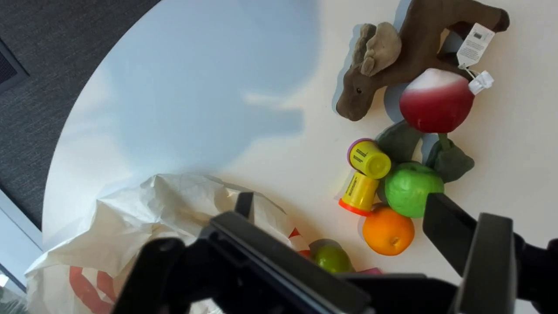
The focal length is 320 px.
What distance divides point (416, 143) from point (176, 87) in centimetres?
35.6

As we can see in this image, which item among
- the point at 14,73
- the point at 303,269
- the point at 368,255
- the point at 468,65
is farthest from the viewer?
the point at 14,73

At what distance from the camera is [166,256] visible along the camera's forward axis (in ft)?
0.315

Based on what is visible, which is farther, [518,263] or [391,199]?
[391,199]

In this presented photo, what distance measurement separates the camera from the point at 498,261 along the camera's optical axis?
0.093 metres

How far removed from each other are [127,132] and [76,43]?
887 millimetres

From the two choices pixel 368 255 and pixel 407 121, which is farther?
pixel 368 255

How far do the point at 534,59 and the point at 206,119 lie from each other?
0.482 meters

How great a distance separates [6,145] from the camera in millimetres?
1159

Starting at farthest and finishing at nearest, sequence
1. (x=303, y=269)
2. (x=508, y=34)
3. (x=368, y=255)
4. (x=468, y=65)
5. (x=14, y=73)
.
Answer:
(x=14, y=73)
(x=368, y=255)
(x=508, y=34)
(x=468, y=65)
(x=303, y=269)

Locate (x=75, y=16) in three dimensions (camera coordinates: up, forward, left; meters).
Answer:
(0.474, 1.067, 0.685)

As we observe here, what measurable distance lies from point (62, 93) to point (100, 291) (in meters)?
0.932

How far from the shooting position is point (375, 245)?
480mm

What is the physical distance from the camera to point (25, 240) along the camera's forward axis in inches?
48.64

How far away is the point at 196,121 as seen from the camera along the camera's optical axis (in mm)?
446

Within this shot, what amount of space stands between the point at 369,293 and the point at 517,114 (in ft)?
1.776

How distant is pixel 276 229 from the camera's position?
44.9 cm

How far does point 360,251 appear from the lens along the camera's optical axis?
539 millimetres

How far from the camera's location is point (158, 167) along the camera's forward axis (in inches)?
18.15

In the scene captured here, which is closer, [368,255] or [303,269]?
[303,269]

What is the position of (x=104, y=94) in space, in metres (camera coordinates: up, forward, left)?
(0.085, 0.426, 0.234)

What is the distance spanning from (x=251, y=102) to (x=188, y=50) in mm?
105

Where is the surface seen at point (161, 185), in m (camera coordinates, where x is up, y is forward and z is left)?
(-0.035, 0.419, 0.156)
